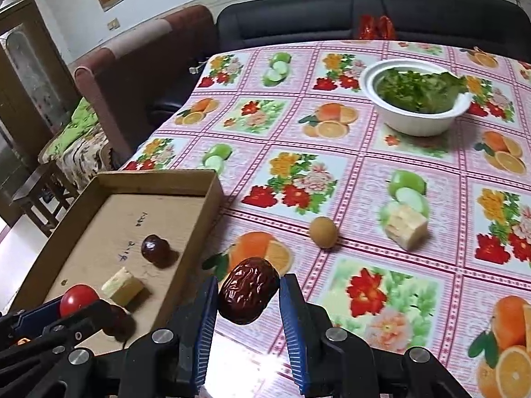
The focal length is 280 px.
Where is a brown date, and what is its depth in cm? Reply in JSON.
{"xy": [250, 286], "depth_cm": 11.5}
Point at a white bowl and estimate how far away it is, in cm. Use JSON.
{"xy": [411, 122], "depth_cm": 27.1}
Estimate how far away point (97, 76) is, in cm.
106.6
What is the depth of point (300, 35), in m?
1.241
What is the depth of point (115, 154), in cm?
147.2
